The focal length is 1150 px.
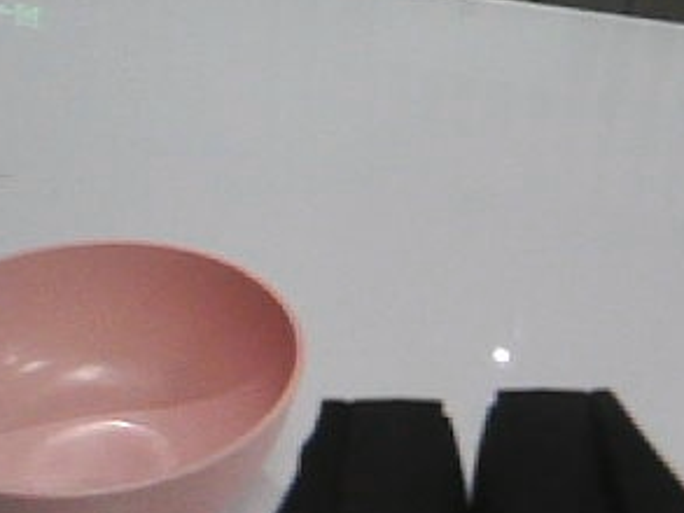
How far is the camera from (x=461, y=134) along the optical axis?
67.6 centimetres

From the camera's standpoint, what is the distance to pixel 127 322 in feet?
1.425

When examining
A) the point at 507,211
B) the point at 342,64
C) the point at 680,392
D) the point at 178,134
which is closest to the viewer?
the point at 680,392

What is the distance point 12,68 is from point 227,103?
132mm

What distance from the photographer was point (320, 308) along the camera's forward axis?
51.1 centimetres

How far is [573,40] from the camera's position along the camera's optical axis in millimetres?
827

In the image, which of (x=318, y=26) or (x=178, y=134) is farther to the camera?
(x=318, y=26)

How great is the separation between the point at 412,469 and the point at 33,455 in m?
0.325

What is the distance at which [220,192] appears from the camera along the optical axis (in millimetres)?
594

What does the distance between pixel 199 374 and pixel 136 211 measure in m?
0.167

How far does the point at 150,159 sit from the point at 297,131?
8.8cm

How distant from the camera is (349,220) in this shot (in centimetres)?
58.1

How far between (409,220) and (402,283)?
0.060m

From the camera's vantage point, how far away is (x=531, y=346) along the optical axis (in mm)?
499

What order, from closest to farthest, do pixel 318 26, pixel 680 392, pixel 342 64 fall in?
1. pixel 680 392
2. pixel 342 64
3. pixel 318 26

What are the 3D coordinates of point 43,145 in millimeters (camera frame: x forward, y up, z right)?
(624, 59, -157)

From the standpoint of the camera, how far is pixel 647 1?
1.250 meters

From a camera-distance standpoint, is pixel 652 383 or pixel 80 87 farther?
pixel 80 87

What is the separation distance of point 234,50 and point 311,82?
68mm

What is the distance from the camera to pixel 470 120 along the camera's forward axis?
69.3cm

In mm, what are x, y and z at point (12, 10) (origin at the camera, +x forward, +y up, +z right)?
(784, 165, -219)

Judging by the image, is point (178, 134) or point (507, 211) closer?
point (507, 211)

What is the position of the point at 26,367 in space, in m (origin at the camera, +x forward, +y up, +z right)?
(0.429, -0.039, -0.112)
